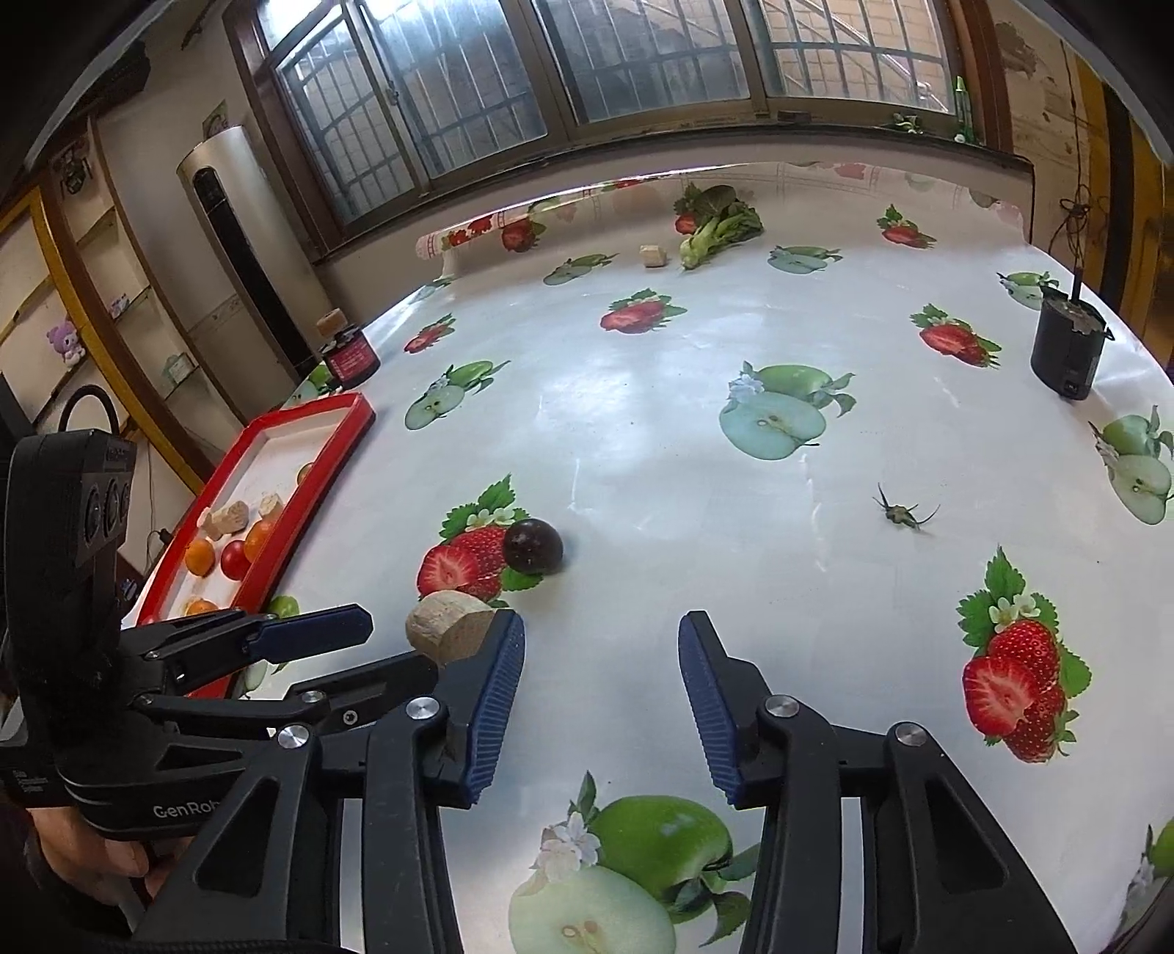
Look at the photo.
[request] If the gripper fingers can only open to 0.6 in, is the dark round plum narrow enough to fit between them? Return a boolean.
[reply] false
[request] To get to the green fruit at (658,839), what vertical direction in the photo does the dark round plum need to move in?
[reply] down
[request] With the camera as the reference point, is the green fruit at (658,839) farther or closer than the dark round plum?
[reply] closer
